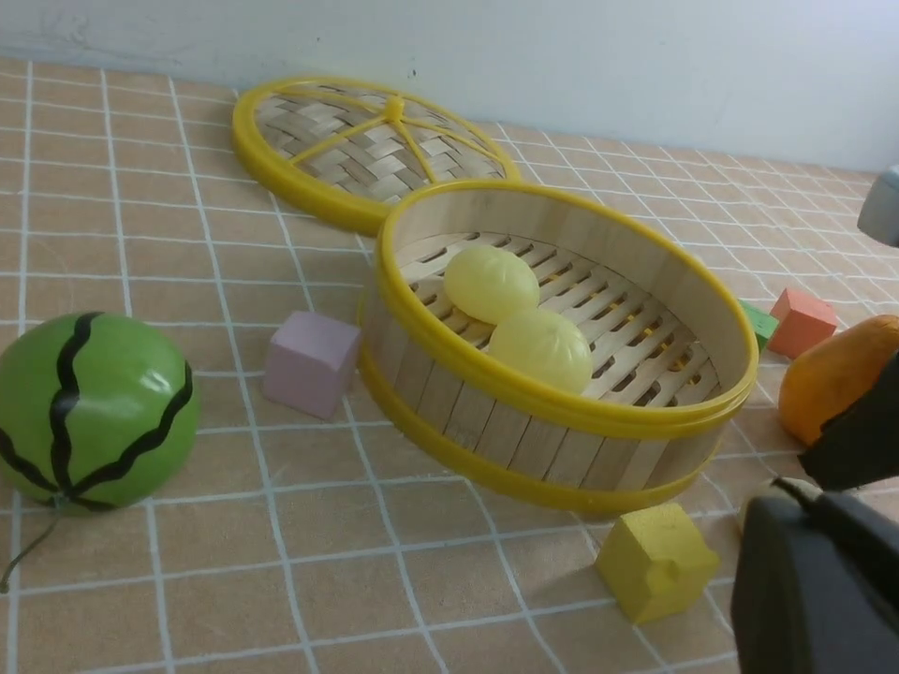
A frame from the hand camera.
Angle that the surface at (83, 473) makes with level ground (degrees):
77
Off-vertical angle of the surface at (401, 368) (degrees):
2
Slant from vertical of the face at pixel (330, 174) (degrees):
78
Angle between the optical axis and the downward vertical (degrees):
55
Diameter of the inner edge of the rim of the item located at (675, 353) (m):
0.21
